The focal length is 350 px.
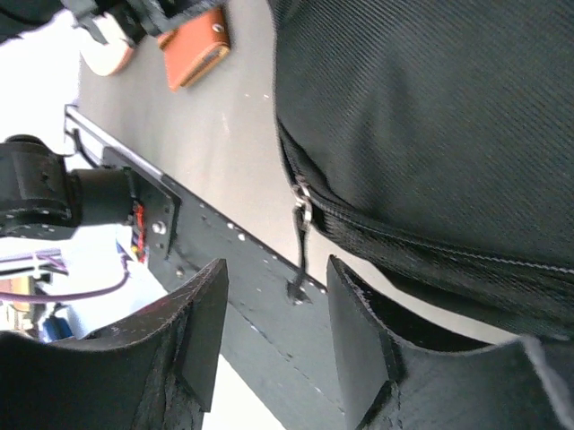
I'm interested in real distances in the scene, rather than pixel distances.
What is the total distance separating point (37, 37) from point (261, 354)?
0.566 metres

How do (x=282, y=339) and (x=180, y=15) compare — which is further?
(x=282, y=339)

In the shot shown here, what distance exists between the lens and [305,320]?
237 millimetres

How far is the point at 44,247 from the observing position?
659mm

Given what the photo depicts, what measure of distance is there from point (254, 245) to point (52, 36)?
0.510m

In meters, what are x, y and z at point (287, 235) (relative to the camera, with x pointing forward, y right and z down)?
(0.248, 0.000, 0.012)

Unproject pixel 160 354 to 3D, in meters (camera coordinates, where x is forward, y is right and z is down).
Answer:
(0.064, -0.023, 0.025)

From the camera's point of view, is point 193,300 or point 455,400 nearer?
point 455,400

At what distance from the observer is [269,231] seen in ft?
0.854

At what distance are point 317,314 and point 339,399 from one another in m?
0.053

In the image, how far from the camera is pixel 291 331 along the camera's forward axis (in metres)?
0.246

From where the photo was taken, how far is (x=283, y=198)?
247 mm

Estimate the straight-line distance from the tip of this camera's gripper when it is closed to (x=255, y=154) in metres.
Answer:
0.136

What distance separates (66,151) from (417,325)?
66.0cm

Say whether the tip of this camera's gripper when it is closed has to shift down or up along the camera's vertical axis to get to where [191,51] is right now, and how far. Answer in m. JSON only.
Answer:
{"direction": "up", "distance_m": 0.157}

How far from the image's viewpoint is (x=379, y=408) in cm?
7.0

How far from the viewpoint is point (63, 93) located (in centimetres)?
56.9

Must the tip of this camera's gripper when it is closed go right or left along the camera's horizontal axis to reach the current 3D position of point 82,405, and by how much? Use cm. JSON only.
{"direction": "left", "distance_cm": 2.3}

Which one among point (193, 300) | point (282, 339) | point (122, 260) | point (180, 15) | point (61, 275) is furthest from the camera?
point (61, 275)

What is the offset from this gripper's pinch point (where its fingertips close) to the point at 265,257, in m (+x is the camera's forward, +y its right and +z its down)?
(0.115, -0.013, 0.009)

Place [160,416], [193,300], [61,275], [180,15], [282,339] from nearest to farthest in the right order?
[160,416] < [193,300] < [180,15] < [282,339] < [61,275]

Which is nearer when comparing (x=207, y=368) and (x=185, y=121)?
(x=207, y=368)

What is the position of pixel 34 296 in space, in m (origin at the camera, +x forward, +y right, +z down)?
(0.301, -0.219, 0.068)

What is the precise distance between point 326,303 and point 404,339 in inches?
6.22

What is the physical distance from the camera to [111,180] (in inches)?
14.67

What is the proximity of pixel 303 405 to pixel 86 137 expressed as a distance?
1.610 feet

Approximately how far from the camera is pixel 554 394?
0.102ft
